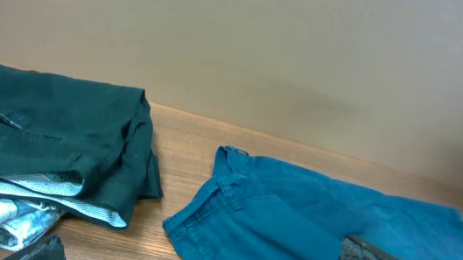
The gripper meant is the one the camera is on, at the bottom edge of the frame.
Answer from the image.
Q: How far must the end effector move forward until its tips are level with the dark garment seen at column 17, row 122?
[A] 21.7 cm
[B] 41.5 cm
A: A
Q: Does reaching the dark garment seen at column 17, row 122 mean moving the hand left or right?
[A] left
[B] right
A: A
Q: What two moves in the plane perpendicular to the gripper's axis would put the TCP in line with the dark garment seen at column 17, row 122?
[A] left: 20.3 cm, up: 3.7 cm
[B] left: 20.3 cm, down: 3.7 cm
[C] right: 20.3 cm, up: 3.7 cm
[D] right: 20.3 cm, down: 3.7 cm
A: B
